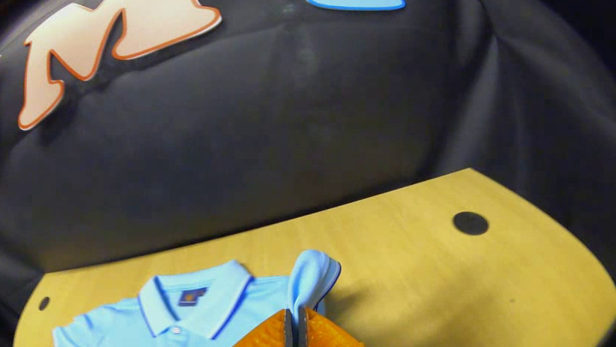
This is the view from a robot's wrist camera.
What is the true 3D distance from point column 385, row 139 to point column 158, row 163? They're about 0.332 m apart.
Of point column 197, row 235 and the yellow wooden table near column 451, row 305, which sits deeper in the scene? Farther: point column 197, row 235
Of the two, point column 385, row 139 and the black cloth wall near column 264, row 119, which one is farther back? It's point column 385, row 139.
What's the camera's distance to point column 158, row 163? Close to 0.271 m.
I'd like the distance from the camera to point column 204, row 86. That's 0.255 m.
